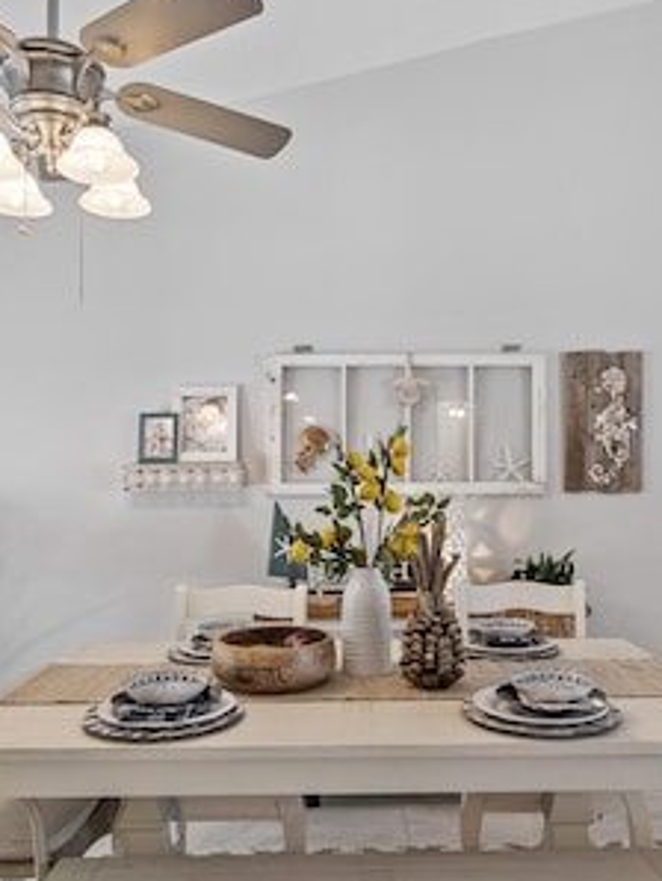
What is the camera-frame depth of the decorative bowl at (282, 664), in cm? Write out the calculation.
Opposite edges: (211, 659), (338, 659)
Actual size across the view ~ 28.4 cm
Size in pixels = 338 - 211 = 127 px
Focal length ~ 850 px
Depth = focal length * actual size / size in pixels = 850 * 28.4 / 127 = 190.1 cm
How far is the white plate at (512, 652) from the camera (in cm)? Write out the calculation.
Opposite edges: (465, 650), (560, 650)
Actual size across the view ~ 25.1 cm
Size in pixels = 560 - 465 = 95 px
Depth = focal length * actual size / size in pixels = 850 * 25.1 / 95 = 224.6 cm
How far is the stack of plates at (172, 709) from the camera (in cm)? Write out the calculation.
Opposite edges: (82, 721), (242, 710)
Actual size across the view ~ 32.2 cm
Size in pixels = sqrt((242 - 82)**2 + (721 - 710)**2) = 160 px
Depth = focal length * actual size / size in pixels = 850 * 32.2 / 160 = 171.1 cm
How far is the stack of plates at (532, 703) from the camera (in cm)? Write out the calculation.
Opposite edges: (462, 708), (619, 709)
Actual size across the view ~ 31.3 cm
Size in pixels = sqrt((619 - 462)**2 + (709 - 708)**2) = 157 px
Depth = focal length * actual size / size in pixels = 850 * 31.3 / 157 = 169.5 cm
